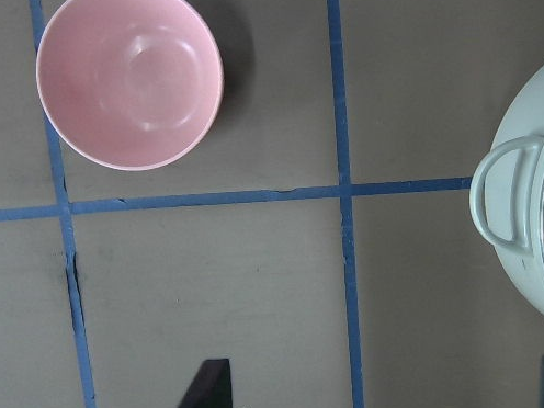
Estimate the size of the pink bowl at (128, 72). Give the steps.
Physical size ≈ 13.2 cm
Edge pixels: (61, 6), (196, 142)
Size in the image = √((196 - 61)² + (142 - 6)²) = 192 px
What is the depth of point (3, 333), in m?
0.447
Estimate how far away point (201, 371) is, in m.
0.137
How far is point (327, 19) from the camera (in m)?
0.407
